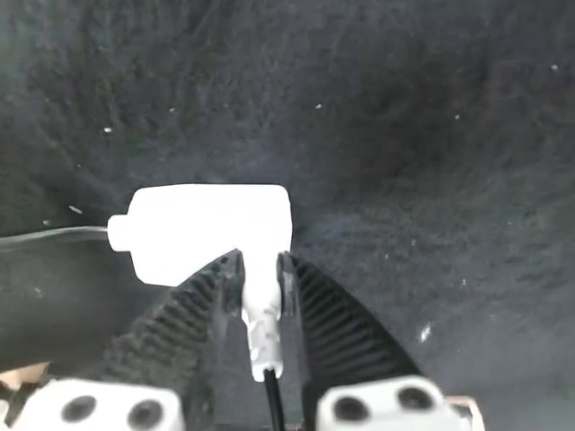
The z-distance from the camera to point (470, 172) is thirteen centimetres.
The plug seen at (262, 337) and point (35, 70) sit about nine centimetres from each other.
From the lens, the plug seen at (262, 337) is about twelve centimetres away.
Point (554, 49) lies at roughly ten centimetres from the camera.
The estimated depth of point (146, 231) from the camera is thirteen centimetres.
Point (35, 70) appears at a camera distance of ten centimetres.
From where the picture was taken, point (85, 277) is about fifteen centimetres away.
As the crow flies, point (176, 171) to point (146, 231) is two centimetres.
